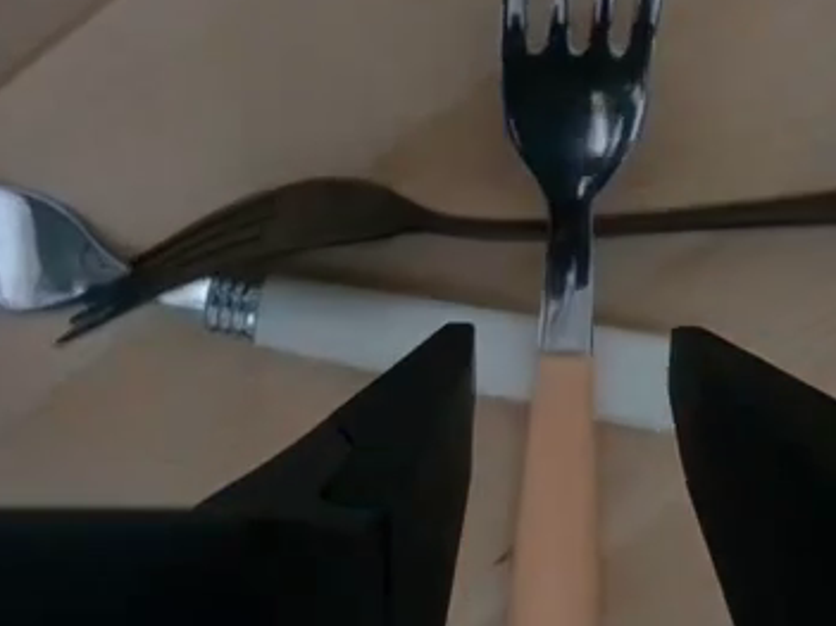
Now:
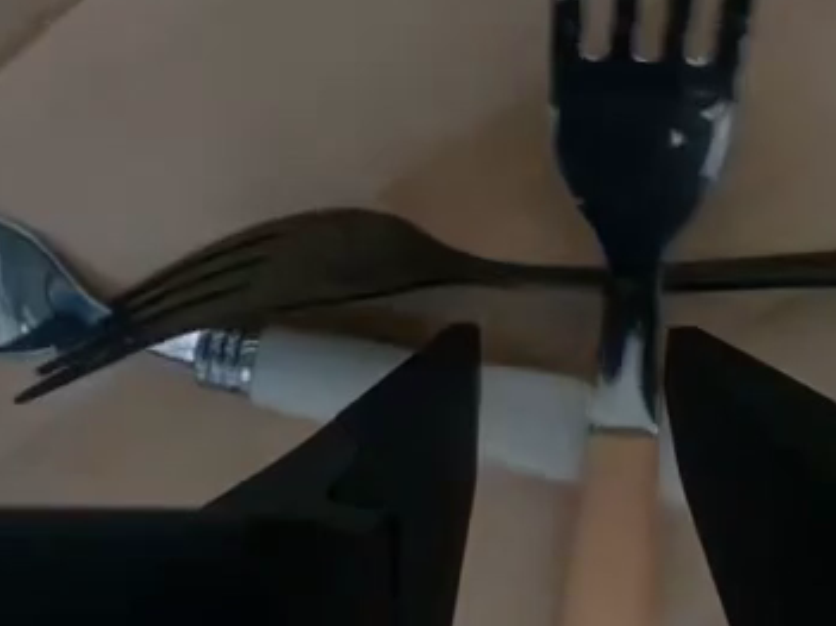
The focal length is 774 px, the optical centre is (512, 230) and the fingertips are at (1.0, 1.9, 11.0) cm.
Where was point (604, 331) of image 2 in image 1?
[547, 271]
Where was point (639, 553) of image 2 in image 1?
[586, 474]
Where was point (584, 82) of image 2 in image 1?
[526, 71]
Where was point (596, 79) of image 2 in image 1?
[536, 69]
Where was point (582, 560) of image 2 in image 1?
[534, 469]
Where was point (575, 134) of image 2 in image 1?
[523, 114]
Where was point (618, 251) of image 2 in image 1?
[558, 205]
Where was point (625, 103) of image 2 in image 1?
[561, 88]
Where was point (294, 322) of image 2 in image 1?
[290, 272]
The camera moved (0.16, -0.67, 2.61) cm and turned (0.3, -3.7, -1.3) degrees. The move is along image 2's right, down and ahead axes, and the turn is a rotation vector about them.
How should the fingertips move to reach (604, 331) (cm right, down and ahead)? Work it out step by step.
In image 1: (547, 271)
Lens distortion: small
With the camera's turn undone = (547, 271) rotated by (-0.3, 3.7, 1.3) degrees = (596, 277)
Shift in y = 277 - 331 = -54 px
Pixels from centre = 277 - 230 = 47 px
Depth = (focal length * move down - pixels from centre * move ahead) / shift = (774 * (-0.67) - 47 * 2.61) / (-54) = (-518.58 - 122.67) / (-54) = -641.25 / (-54) = 11.9 cm
Right of the camera = (x - centre x) * depth / focal length = (604 - 512) * 11.9 / 774 = 1.4 cm
Down from the camera = (y - centre y) * depth / focal length = (331 - 230) * 11.9 / 774 = 1.6 cm
From the fingertips = (right, down, depth) - fingertips = (1.4, 1.6, 11.9) - (1.0, 1.9, 11.0) = (0.4, -0.3, 0.9) cm
Is that point where the fingertips would close? maybe
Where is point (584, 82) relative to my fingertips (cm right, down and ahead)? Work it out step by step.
In image 1: (526, 71)
Lens distortion: small
With the camera's turn undone = (526, 71) rotated by (-0.3, 3.7, 1.3) degrees = (580, 76)
Shift in y = 76 - 82 = -6 px, too small to triangulate
Estimated depth: about 10.1 cm
Right of the camera = (x - centre x) * depth / focal length = (584 - 512) * 10.1 / 774 = 0.9 cm
Down from the camera = (y - centre y) * depth / focal length = (82 - 230) * 10.1 / 774 = -1.9 cm
From the fingertips = (right, down, depth) - fingertips = (0.9, -1.9, 10.1) - (1.0, 1.9, 11.0) = (-0.1, -3.8, -0.9) cm
Is that point where the fingertips would close? no
